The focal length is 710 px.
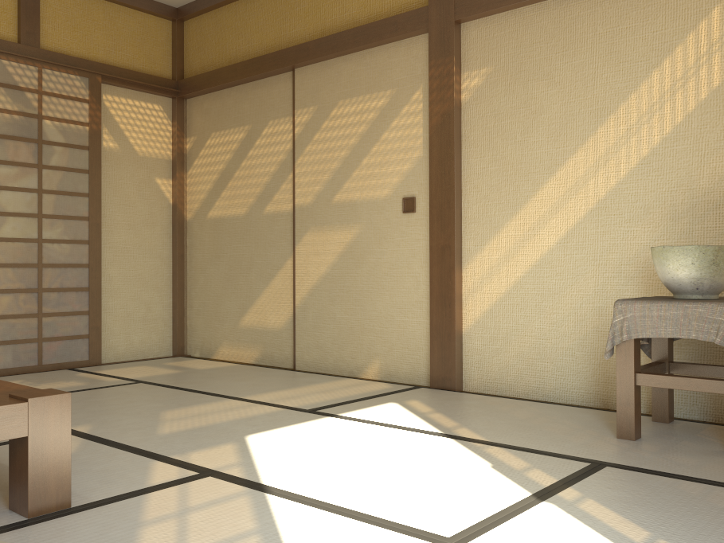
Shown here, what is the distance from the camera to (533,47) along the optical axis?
3.96 metres

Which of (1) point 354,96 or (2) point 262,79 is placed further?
(2) point 262,79

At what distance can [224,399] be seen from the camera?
398cm

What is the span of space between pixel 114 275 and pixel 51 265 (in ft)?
1.89

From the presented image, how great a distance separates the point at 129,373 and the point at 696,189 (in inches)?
150

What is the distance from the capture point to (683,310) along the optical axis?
2.80 m

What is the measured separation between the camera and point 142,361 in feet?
18.6

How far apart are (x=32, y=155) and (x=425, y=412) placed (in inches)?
137

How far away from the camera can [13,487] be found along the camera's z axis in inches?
83.9

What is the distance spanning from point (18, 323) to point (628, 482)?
429 centimetres

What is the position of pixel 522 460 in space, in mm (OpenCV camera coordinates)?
(606, 713, 2660)

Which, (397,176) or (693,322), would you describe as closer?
(693,322)

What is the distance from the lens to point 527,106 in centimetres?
398

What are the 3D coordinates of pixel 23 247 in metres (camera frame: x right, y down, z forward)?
(-2.42, -0.17, 5.08)

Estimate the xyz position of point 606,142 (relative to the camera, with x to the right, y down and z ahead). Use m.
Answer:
(1.28, -0.68, 3.69)

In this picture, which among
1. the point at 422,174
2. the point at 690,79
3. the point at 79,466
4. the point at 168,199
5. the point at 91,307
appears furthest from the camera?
the point at 168,199

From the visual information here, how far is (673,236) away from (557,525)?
1.99 meters

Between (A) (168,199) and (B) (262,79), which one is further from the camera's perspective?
(A) (168,199)

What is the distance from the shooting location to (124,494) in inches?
90.4

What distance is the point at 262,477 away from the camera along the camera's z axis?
2471 millimetres

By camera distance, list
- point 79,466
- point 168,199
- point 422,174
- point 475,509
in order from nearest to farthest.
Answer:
point 475,509 < point 79,466 < point 422,174 < point 168,199

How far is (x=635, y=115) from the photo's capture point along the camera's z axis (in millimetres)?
3584

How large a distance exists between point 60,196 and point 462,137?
3.04 meters
